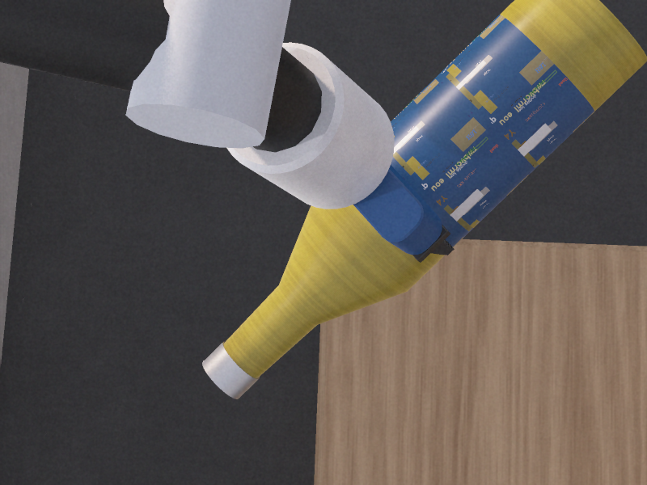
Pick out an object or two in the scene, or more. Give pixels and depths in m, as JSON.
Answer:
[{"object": "bottle", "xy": [447, 165], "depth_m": 0.760}]

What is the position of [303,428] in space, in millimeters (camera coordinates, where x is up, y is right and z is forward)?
(-210, -22, 1580)

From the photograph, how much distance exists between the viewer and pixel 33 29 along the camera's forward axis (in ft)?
1.781

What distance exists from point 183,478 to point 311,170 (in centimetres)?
99.4

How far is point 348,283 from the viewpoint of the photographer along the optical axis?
78.0cm

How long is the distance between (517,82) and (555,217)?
89.0cm

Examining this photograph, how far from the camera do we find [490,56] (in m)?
0.761

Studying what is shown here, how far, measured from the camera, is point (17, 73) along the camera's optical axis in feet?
5.252

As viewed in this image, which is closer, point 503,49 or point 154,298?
point 503,49

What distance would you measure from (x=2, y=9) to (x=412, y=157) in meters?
0.285

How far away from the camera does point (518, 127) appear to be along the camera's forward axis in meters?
0.757

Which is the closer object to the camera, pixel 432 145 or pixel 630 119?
pixel 432 145

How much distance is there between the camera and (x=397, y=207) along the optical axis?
2.246ft

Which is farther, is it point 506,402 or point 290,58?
point 506,402

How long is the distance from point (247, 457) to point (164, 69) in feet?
3.532

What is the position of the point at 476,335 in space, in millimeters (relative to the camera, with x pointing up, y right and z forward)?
(-76, 124, 1137)

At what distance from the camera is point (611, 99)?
165.1 cm

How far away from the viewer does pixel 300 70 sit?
60.7cm
